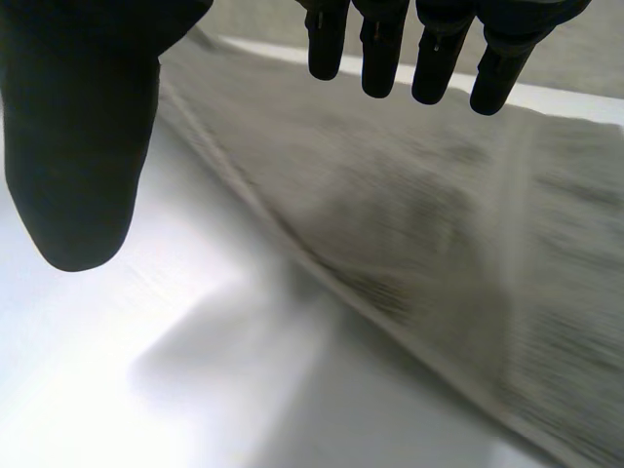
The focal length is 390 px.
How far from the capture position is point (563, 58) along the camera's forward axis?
0.553 metres

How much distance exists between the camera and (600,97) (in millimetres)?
542

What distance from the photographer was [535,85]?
22.89 inches

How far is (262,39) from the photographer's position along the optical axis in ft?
2.480

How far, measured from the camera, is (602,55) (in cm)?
53.1

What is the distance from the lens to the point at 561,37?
542 millimetres

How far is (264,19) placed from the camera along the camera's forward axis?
28.99 inches
